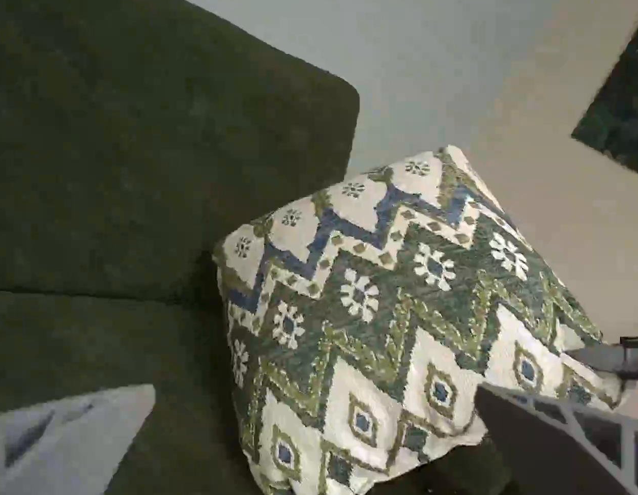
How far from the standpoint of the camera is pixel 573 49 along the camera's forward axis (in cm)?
162.2

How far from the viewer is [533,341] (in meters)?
0.478

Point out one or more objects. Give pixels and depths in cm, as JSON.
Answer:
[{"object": "pillow", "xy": [383, 336], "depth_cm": 49.9}]

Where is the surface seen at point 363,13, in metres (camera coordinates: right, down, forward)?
(0.118, -0.607, 1.260)

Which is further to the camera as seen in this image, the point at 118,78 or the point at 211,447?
the point at 118,78

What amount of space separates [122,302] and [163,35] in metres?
0.379

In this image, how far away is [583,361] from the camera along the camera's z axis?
484 mm

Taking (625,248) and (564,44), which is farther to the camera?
(564,44)

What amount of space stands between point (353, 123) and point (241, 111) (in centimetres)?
31.7

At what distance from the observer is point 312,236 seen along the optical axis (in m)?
0.574

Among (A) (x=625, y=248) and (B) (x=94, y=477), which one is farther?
(A) (x=625, y=248)

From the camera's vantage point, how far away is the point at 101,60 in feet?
1.975

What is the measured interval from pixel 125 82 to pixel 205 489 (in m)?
0.504

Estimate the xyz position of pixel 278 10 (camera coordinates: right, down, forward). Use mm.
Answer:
(-92, -549, 1124)

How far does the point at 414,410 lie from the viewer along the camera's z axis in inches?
18.43

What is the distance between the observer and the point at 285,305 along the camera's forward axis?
0.549m

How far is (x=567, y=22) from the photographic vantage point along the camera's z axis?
1637 millimetres

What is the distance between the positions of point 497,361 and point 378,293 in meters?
0.135
